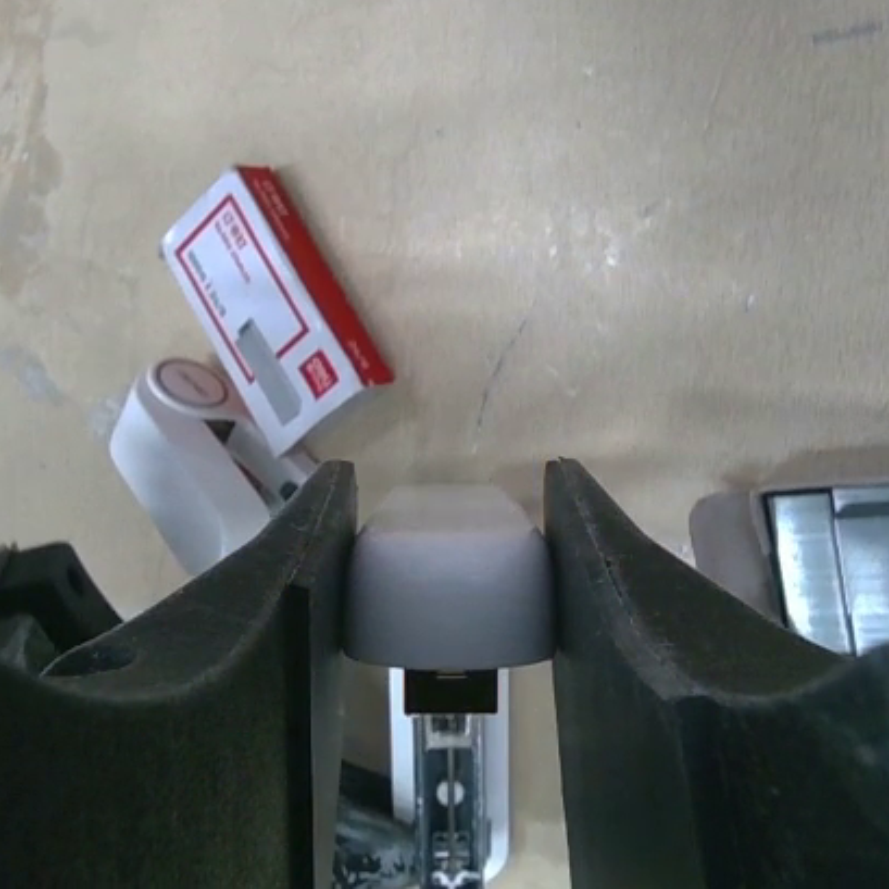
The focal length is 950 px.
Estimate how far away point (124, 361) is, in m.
0.298
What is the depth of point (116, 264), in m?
0.293
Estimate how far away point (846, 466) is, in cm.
19.1
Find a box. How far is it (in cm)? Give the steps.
Location: (294, 346)
Endpoints: (206, 194), (333, 414)
Apparent size = √((333 - 206)² + (414 - 194)²) = 254 px
Actual size ≈ 6.8 cm
Distance = focal length · actual size / apparent size = 950 · 6.8 / 254 = 25.4 cm
